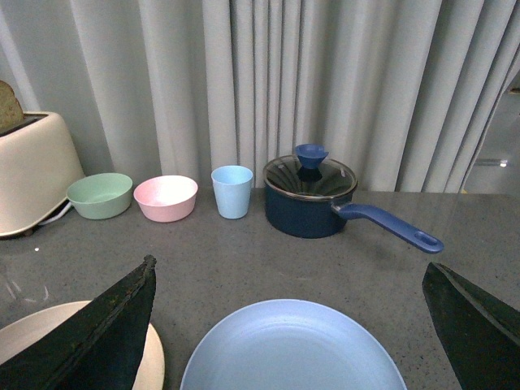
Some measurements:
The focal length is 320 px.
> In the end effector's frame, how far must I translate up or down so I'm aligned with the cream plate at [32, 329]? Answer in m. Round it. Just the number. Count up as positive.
-0.24
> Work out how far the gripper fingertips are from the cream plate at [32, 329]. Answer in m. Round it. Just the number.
0.40
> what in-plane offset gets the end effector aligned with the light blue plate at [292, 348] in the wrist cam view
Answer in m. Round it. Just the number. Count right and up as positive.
[0.03, -0.27]
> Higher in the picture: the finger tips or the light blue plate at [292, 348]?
the finger tips
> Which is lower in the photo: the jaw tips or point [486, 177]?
the jaw tips
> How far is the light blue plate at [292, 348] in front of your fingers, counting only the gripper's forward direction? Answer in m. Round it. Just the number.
0.16
